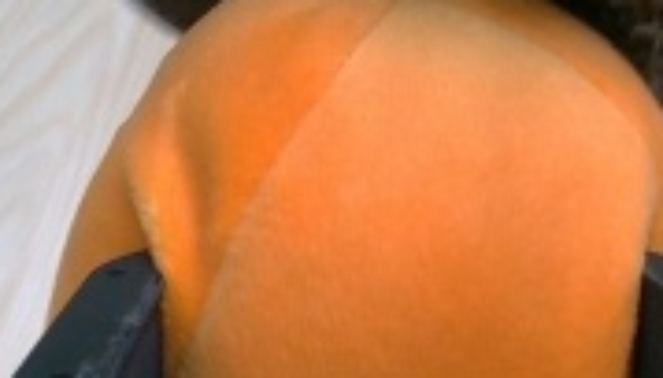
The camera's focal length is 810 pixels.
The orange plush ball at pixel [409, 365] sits 8.0 cm from the camera.
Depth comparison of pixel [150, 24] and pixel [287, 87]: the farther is pixel [150, 24].
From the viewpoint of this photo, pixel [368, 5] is 9.2 cm away.
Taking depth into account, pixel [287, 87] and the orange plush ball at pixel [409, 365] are 3.2 cm apart.
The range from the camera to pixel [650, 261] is 9.2 cm.
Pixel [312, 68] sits 8.8 cm from the camera.
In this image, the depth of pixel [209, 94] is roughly 9.0 cm.
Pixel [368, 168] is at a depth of 8.3 cm.
